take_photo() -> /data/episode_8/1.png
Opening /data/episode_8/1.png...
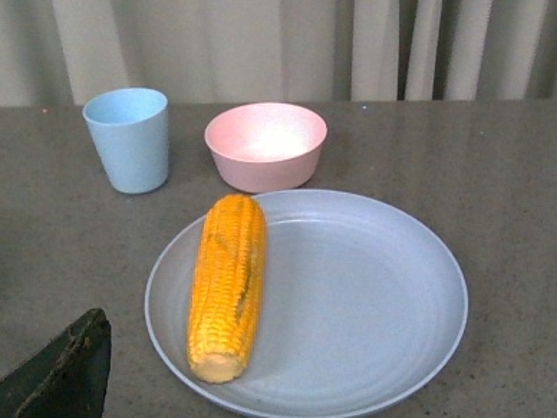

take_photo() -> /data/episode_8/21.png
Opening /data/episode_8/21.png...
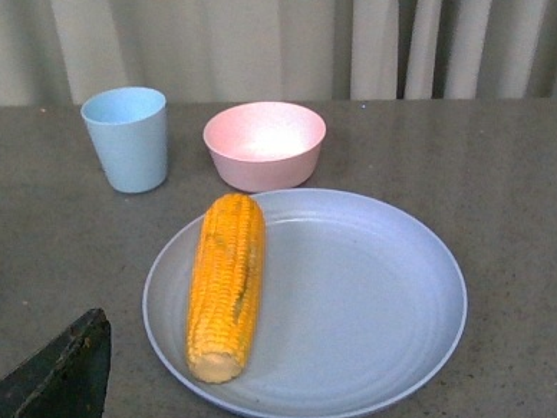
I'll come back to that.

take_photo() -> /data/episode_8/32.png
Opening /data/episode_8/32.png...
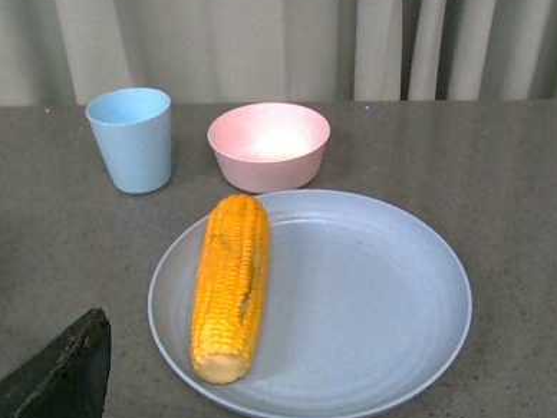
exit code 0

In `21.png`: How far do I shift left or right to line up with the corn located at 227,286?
It comes to 5.4 centimeters to the left.
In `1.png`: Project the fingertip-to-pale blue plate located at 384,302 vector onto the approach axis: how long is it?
Close to 24.5 centimeters.
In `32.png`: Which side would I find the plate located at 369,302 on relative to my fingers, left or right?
Easy: right.
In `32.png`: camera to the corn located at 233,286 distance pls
Maybe 37.3 centimeters.
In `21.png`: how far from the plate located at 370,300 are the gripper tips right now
It's 32.5 centimeters.
